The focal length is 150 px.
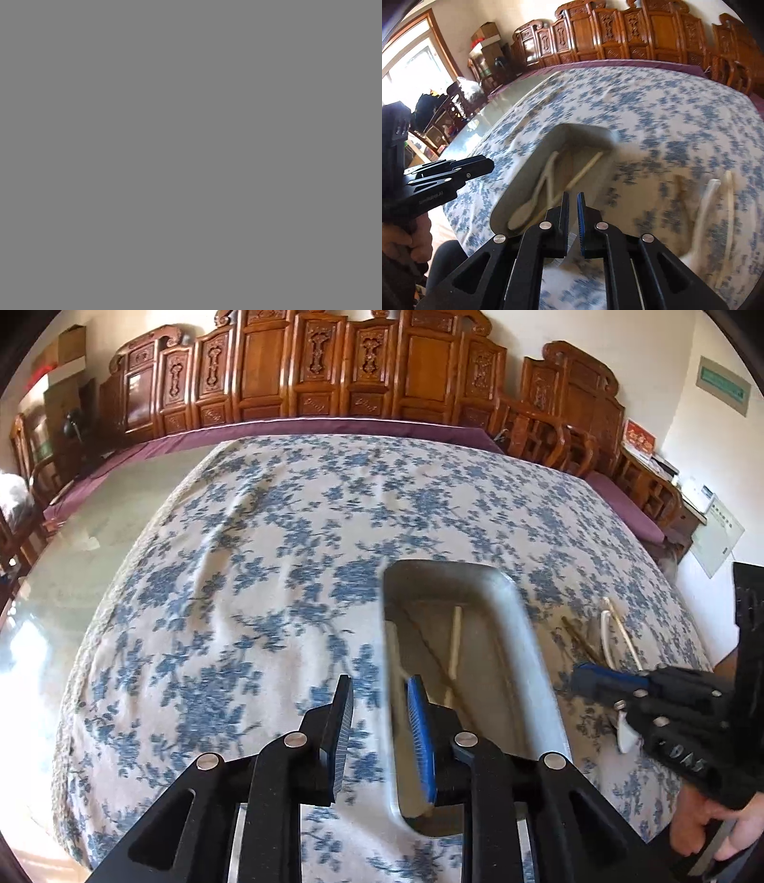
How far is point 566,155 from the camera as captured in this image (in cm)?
27.4

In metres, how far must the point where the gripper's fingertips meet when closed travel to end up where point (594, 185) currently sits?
0.098

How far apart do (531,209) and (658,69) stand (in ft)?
2.119

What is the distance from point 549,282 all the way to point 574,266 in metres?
0.043

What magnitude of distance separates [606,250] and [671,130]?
0.903 ft

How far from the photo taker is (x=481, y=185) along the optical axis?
0.288m

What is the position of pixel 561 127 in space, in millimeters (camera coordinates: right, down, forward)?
(-19, -60, 254)

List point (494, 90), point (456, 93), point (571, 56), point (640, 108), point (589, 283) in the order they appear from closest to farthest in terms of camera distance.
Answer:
point (589, 283) → point (640, 108) → point (456, 93) → point (571, 56) → point (494, 90)

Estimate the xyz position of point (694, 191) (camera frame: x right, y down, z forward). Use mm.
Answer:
(183, 46, 160)

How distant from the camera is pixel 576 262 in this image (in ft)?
0.516

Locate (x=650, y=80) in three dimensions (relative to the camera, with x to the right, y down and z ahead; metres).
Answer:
(0.262, -0.268, 0.385)

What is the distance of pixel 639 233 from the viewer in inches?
6.20

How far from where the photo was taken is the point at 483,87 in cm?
134.5

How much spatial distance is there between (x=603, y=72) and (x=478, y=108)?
1.538 metres

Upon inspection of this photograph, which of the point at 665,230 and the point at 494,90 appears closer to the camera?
the point at 665,230

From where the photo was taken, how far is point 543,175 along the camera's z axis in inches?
9.78

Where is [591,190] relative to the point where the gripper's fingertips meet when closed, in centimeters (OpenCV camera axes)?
(2.7, 0.8, 8.8)

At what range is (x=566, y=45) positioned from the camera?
1107 millimetres

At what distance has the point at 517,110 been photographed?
494 millimetres

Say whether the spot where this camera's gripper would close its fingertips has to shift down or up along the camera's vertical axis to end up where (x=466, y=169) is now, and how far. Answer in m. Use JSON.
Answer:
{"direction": "up", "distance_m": 0.027}

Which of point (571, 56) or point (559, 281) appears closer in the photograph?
point (559, 281)

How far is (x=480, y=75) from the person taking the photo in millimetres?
1373

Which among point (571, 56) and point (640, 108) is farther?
point (571, 56)

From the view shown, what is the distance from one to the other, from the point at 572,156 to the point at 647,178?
0.444 feet

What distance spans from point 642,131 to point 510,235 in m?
0.297

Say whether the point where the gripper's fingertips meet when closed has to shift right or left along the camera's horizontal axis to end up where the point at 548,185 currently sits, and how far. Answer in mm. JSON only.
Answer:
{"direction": "left", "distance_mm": 40}

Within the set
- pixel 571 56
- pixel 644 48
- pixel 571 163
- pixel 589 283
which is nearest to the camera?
pixel 589 283
